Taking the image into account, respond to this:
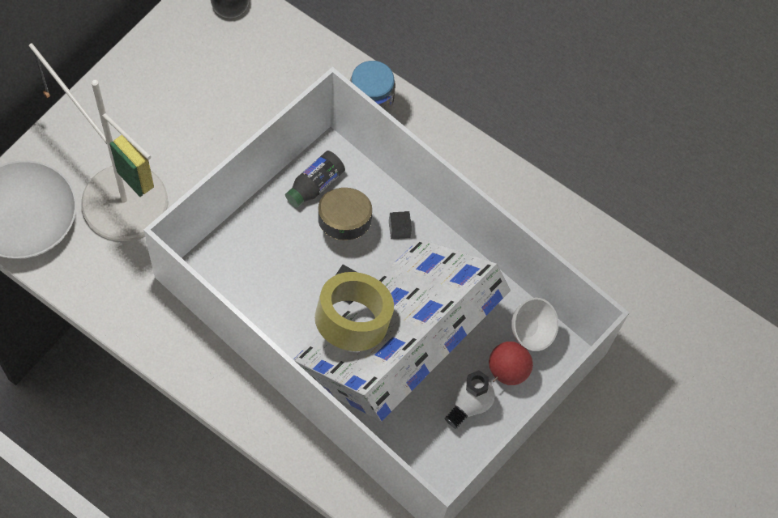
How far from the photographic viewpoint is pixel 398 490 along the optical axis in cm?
197.6

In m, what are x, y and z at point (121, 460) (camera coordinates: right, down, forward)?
(-0.562, 0.422, 2.863)

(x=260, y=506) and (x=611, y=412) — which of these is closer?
(x=611, y=412)

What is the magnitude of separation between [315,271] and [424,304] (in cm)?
23.3

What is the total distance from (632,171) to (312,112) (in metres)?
1.26

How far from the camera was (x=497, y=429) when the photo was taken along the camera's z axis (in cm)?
207.9

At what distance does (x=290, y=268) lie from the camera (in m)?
2.17

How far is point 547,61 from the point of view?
10.991ft

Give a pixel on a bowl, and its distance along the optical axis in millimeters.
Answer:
(535,324), 2116 millimeters

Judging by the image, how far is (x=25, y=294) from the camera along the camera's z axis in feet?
8.83

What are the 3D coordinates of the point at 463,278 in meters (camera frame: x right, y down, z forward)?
(0.110, 0.029, 2.025)

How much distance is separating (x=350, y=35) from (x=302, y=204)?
3.995 feet

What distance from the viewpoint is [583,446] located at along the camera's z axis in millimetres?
2078

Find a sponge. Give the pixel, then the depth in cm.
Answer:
[131,166], 190.8 cm

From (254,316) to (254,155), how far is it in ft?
0.82

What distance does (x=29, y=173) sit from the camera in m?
2.19

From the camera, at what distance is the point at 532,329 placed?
2112 mm

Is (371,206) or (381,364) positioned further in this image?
(371,206)

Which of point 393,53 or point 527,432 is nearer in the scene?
point 527,432
